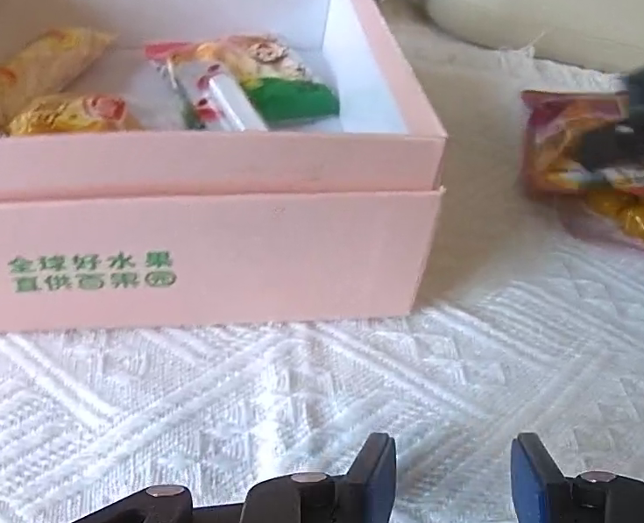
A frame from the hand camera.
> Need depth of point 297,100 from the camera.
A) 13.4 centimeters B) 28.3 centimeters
B
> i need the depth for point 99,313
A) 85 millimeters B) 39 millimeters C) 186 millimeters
C
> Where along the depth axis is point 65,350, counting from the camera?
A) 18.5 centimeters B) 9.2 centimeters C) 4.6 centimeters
A
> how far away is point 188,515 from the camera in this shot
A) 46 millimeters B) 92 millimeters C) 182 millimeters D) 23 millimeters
B
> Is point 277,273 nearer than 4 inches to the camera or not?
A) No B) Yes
A
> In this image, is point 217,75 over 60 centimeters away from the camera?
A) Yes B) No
B
